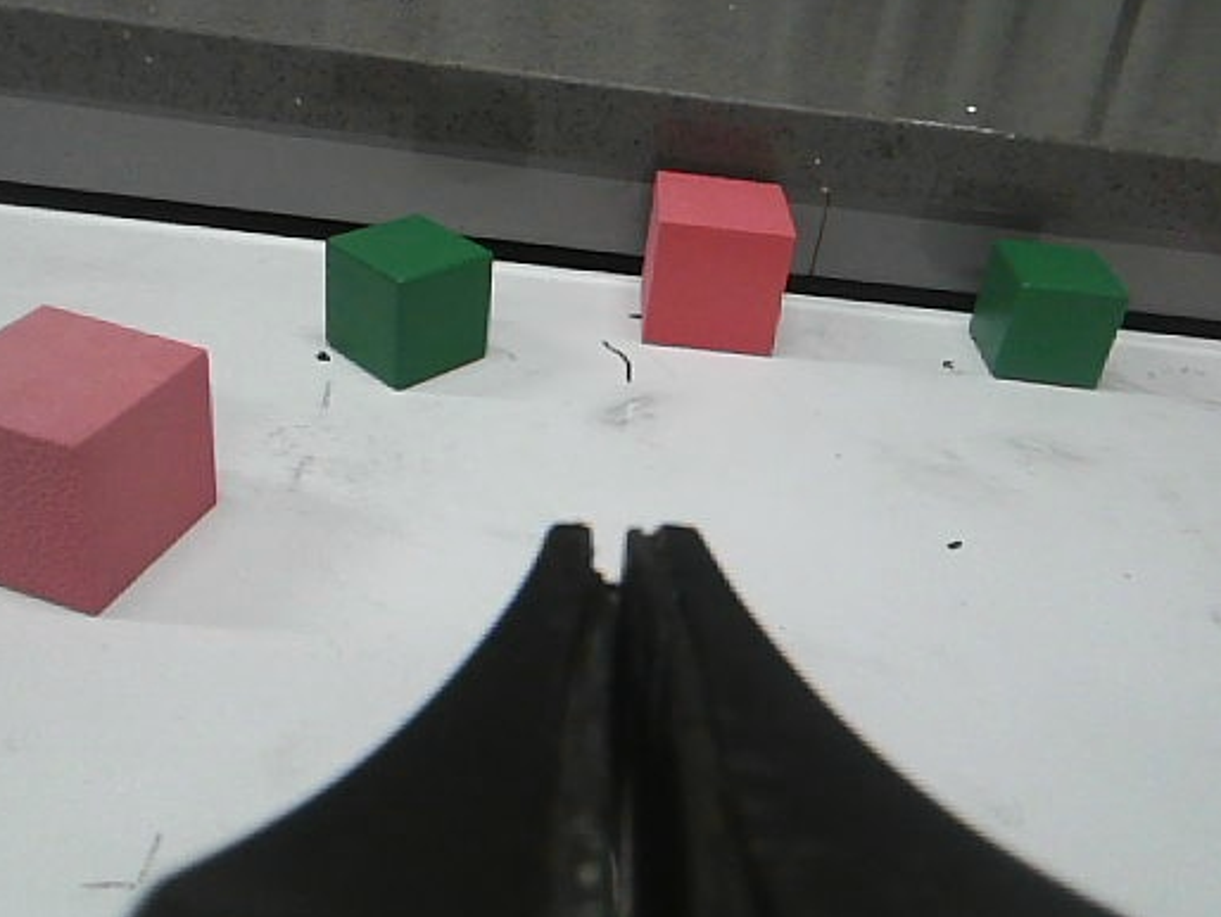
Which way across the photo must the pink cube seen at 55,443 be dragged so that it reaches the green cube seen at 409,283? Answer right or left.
right
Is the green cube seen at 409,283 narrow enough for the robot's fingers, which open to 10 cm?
yes
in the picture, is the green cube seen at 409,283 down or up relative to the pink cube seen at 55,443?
up
